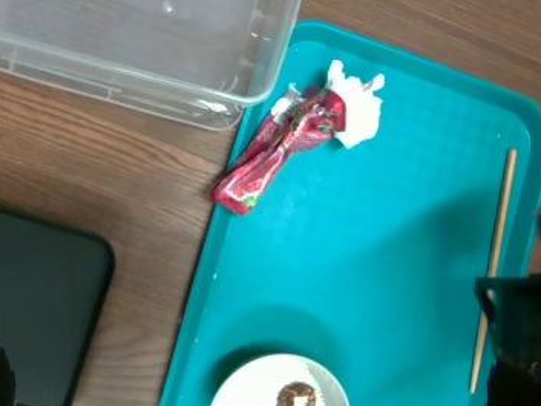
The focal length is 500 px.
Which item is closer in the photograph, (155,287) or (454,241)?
(155,287)

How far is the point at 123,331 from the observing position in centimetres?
43.1

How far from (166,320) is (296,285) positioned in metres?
0.121

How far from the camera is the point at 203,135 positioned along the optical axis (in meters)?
0.449

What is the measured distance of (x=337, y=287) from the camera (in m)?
0.467

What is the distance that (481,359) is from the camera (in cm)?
49.1

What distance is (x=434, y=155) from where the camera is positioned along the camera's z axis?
1.606 ft

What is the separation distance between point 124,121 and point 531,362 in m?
0.367

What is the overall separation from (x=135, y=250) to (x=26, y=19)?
8.77 inches

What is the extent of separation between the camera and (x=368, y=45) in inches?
18.26

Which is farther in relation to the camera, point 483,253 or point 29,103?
point 483,253

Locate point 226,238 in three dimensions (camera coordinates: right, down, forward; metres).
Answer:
(-0.040, 0.032, 0.448)

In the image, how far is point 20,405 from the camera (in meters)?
0.409

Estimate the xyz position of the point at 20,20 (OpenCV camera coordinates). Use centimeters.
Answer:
(-21.7, -15.8, 42.0)

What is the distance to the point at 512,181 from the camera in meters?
0.504

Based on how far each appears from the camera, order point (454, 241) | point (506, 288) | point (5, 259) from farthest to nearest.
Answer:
1. point (454, 241)
2. point (5, 259)
3. point (506, 288)

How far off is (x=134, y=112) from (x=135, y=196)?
75mm

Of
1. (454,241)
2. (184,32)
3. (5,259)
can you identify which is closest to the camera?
(5,259)

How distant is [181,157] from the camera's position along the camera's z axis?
0.445 meters

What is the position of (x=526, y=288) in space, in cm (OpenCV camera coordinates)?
(17.8, 6.0, 35.2)

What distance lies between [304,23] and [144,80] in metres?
0.179

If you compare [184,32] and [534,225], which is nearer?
[184,32]

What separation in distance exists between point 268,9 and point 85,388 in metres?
0.372
